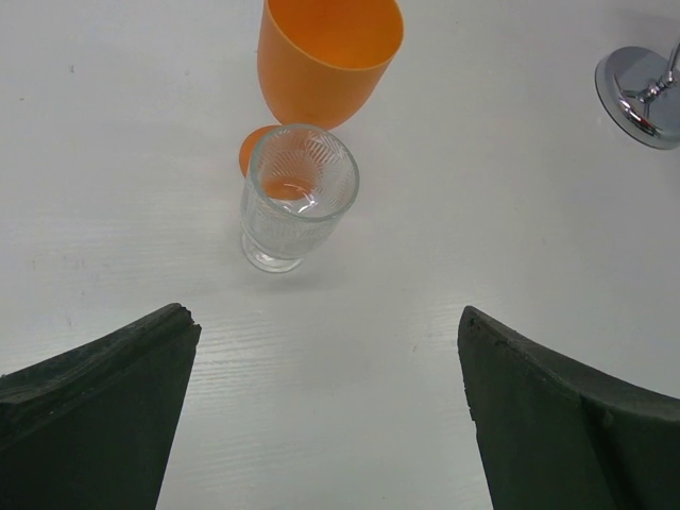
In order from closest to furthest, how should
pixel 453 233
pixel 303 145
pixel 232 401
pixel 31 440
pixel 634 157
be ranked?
pixel 31 440 < pixel 303 145 < pixel 232 401 < pixel 453 233 < pixel 634 157

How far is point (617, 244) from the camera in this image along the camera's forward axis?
0.49 metres

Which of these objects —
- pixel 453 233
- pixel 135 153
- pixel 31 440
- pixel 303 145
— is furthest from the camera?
pixel 453 233

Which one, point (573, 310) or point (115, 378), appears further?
point (573, 310)

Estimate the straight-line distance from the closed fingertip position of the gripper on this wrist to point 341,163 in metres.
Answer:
0.16

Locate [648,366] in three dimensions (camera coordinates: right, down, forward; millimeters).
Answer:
(302, 109, 446)

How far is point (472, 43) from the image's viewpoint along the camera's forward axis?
0.53 m

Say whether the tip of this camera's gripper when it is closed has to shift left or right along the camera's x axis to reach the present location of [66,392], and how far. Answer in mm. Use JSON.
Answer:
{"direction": "left", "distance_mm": 43}

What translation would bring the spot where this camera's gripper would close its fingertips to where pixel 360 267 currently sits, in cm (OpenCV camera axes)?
(2.2, -0.8, 23.9)

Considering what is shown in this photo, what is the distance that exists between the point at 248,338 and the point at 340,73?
7.71 inches

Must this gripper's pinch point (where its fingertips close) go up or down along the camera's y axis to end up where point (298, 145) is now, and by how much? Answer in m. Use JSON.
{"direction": "up", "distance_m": 0.089}

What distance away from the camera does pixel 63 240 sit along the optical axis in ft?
1.06

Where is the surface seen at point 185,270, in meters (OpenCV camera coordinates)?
(-0.116, 0.011, 0.343)

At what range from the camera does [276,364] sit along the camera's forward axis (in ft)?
1.11

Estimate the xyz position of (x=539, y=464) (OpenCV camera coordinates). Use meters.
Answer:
(0.038, 0.040, 0.086)

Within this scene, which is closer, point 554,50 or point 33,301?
point 33,301

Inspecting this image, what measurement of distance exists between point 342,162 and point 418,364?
7.08 inches

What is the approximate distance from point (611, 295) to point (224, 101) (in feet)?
1.37

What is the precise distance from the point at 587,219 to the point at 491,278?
0.15 m

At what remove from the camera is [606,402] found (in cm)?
7.2

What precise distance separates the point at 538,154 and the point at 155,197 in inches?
15.35

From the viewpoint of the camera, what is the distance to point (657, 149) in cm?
56.7

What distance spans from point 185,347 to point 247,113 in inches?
12.18

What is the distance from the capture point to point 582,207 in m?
0.49

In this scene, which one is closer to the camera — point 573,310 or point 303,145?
point 303,145

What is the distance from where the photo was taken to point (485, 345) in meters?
0.12

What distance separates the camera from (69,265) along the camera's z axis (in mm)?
320
